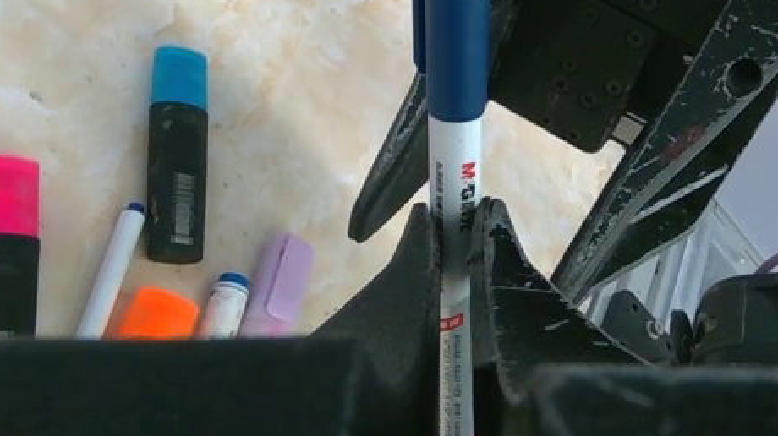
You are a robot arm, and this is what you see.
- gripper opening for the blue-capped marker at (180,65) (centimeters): 2.5
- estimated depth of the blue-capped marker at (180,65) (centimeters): 35.0
